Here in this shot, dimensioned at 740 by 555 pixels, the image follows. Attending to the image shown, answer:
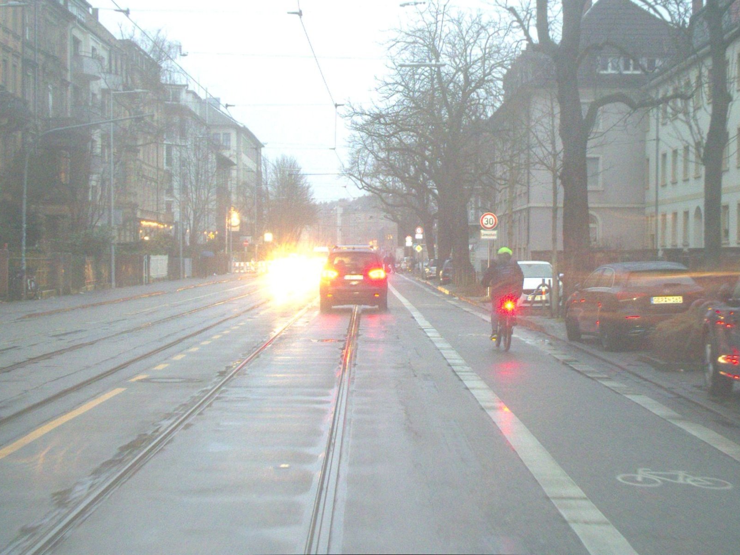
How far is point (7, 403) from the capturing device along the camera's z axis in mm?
16515

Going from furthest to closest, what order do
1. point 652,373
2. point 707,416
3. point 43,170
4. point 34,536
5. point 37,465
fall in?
point 43,170 > point 652,373 > point 707,416 > point 37,465 > point 34,536

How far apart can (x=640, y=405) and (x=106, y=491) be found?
8024mm

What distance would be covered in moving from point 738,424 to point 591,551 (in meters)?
7.83

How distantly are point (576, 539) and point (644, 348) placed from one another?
17.9 metres

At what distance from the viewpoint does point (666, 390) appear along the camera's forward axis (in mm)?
19375

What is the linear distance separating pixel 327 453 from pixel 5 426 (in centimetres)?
342

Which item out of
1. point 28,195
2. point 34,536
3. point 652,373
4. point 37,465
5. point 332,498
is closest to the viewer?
point 34,536

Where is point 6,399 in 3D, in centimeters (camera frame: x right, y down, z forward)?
(-383, 128, 1674)

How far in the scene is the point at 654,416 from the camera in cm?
1605

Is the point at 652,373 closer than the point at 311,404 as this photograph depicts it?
No

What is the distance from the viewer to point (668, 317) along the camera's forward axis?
82.9ft

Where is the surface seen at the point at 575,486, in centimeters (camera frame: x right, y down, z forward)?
(142, 144, 1095)

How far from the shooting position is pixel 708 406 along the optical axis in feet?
56.9

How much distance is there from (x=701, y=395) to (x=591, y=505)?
8.67 metres

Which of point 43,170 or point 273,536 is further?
point 43,170

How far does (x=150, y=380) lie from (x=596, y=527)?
1085 cm

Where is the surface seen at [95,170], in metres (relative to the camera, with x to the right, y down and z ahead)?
(-11.98, -4.62, 69.10)

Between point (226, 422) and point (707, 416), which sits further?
point (707, 416)

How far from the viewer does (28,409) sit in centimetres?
1544

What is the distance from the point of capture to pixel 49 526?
915 cm

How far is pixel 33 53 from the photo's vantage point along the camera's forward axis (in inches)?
3091

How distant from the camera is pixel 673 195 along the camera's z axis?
79.3 m
